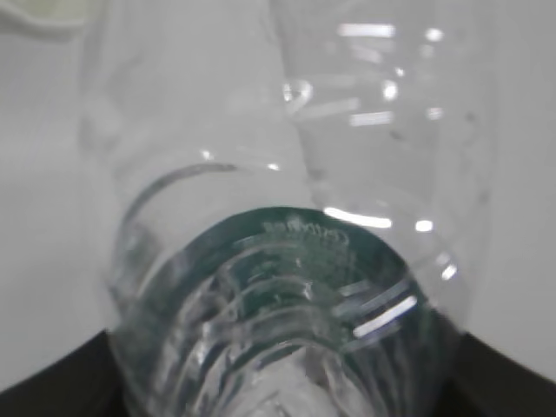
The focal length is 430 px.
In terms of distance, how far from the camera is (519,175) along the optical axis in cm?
33.1

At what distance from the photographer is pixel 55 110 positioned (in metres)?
0.282

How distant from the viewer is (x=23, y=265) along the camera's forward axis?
260 millimetres

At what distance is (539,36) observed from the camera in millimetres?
348

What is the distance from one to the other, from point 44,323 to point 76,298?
21 millimetres

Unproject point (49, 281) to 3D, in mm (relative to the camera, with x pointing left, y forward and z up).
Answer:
(139, 260, -54)

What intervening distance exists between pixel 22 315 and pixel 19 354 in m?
0.021

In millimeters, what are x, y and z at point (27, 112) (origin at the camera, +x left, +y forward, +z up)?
(162, 276, 52)

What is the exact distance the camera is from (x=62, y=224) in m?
0.269

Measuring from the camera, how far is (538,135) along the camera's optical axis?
33.1 centimetres

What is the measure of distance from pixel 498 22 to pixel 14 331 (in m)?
0.424

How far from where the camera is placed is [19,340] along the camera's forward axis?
0.248 metres

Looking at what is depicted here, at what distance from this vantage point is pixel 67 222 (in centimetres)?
26.9

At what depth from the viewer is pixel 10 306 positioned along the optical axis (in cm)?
25.3

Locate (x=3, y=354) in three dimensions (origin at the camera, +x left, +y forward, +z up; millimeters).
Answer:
(157, 244, -92)
